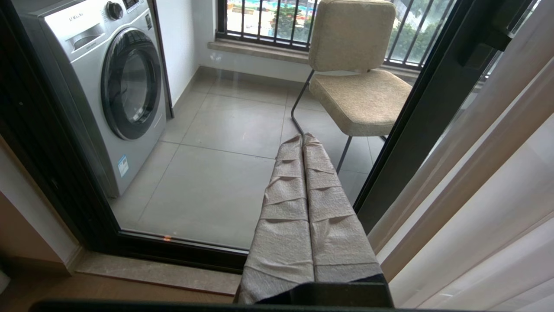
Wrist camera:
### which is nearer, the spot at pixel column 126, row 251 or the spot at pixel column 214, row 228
spot at pixel column 126, row 251

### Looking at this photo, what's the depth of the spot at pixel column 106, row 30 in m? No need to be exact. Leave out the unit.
1.0

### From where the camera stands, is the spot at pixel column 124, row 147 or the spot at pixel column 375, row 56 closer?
spot at pixel column 124, row 147

